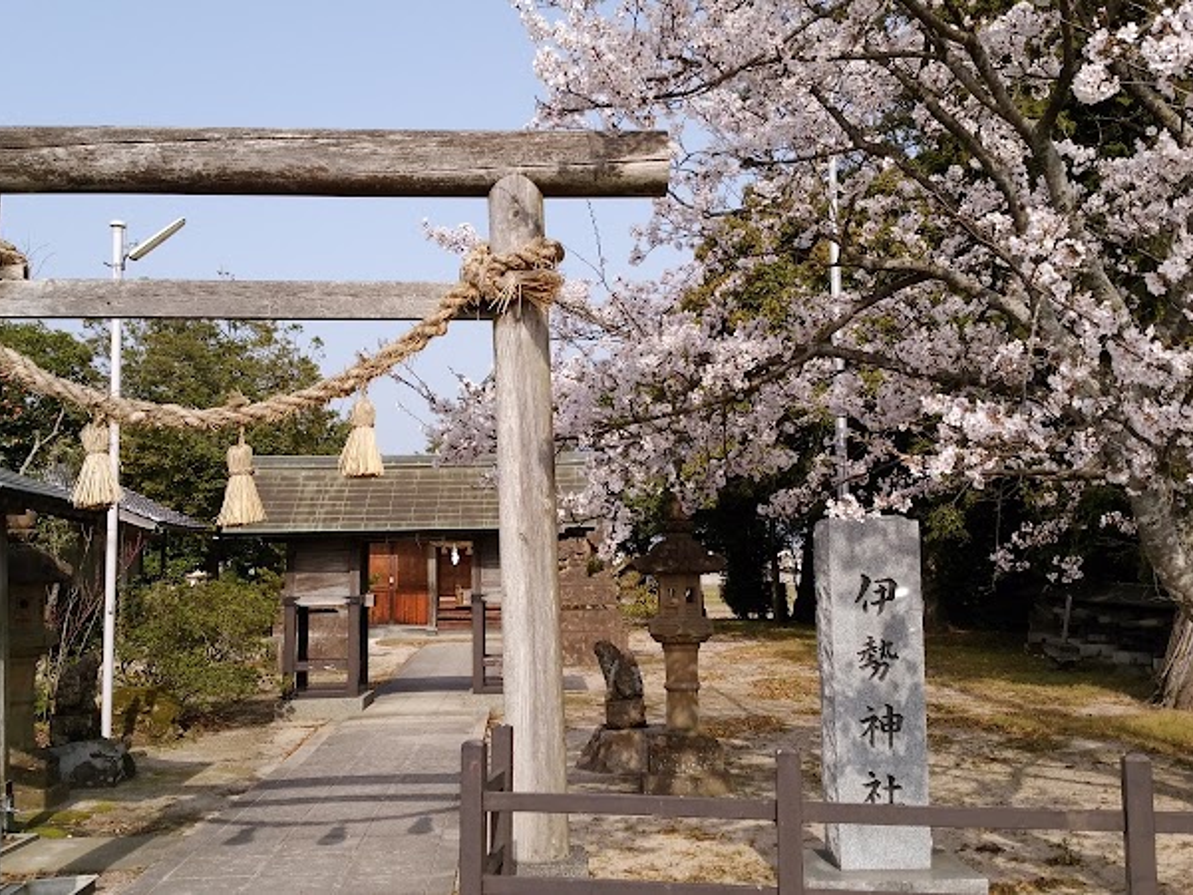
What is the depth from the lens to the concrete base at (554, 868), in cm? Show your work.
Opposite edges: (516, 865), (588, 865)
Real size across the view: about 35.2 cm
Size in the image = 588 - 516 = 72 px
Focal length: about 1080 px
Distance = focal length * real size / size in the image = 1080 * 35.2 / 72 = 528.0 cm
